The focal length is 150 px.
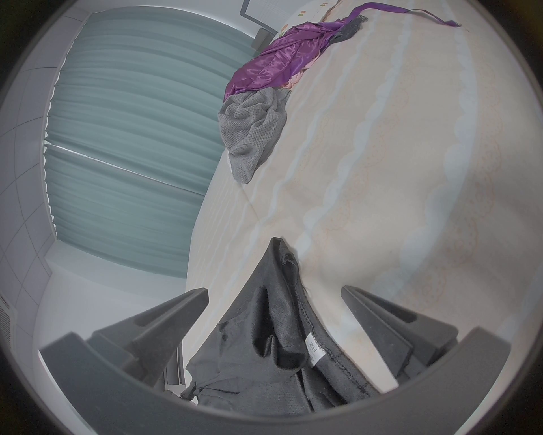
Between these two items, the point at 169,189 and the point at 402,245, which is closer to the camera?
the point at 402,245

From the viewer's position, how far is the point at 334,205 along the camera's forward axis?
11.4 cm

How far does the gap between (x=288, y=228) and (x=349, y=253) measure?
72 mm

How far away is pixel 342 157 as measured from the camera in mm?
118

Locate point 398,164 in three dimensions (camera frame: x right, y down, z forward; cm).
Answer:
(8.5, -3.5, 7.5)

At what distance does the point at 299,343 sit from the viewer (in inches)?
3.64

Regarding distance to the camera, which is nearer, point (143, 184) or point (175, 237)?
point (143, 184)

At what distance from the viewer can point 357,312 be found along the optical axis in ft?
0.220

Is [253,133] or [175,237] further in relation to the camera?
[175,237]

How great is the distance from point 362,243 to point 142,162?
1.817 meters

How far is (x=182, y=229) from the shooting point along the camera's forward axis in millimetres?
1712

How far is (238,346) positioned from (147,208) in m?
1.921

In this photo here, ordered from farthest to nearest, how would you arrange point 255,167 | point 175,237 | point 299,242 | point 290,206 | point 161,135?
1. point 175,237
2. point 161,135
3. point 255,167
4. point 290,206
5. point 299,242

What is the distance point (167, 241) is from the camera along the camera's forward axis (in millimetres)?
1726

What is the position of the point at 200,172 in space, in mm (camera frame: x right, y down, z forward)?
(-740, -479, 1411)

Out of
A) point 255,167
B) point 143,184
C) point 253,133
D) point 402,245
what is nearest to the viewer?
point 402,245

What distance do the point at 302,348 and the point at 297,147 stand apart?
215 mm

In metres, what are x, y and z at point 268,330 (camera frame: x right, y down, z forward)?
(-0.003, 0.102, 0.113)

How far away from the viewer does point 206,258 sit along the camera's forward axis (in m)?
0.461

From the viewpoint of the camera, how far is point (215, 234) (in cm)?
44.0

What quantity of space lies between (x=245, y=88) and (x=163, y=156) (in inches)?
55.70

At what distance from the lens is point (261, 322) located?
0.387 feet

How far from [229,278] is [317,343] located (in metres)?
0.199
